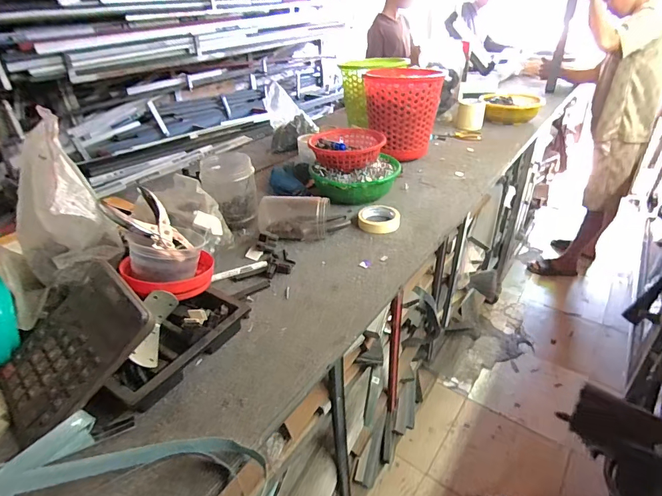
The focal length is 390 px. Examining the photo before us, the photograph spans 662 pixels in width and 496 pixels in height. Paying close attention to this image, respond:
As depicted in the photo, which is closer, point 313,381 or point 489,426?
point 313,381

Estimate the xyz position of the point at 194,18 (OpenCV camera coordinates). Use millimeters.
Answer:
(-867, -1461, 2465)

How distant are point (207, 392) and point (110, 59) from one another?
2.268 metres

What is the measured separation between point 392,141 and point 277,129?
1.557ft

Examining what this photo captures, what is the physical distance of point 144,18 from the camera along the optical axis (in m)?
2.211

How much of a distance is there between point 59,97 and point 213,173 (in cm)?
190.2

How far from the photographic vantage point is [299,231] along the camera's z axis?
0.858 metres

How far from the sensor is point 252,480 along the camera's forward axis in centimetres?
65.8

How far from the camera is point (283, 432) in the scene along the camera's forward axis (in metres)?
0.724

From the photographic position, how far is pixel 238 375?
0.552 meters

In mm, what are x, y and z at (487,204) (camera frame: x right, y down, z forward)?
(575, -160, 1424)

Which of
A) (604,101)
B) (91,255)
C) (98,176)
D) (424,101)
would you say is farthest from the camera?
(604,101)

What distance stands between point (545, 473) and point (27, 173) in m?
1.900

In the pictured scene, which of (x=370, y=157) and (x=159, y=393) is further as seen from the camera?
(x=370, y=157)

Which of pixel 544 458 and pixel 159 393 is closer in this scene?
pixel 159 393

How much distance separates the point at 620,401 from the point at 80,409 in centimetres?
129.7

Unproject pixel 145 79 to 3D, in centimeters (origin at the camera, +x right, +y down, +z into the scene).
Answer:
(-119.5, -108.3, 249.3)

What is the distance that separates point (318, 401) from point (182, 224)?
43.1 centimetres

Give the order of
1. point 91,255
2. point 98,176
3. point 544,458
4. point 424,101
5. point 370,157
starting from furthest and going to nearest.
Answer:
point 98,176 > point 544,458 > point 424,101 > point 370,157 > point 91,255

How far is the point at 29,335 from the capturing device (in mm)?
571

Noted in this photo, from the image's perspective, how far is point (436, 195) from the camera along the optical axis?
1058 mm

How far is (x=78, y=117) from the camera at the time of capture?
7.725ft

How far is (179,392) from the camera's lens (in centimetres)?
53.5
